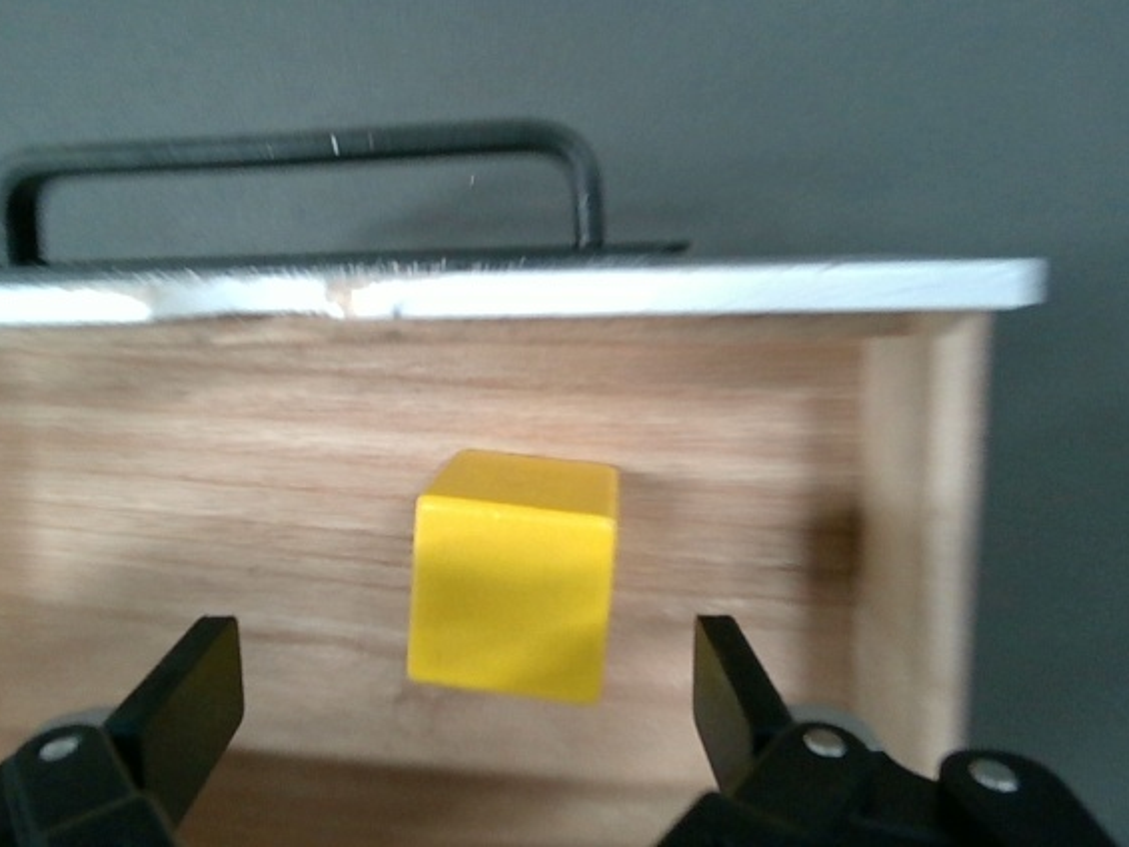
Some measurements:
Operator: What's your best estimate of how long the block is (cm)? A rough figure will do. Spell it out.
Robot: six centimetres
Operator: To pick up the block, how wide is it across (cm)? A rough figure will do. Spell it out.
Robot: four centimetres
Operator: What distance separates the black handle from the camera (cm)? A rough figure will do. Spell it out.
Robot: twenty centimetres
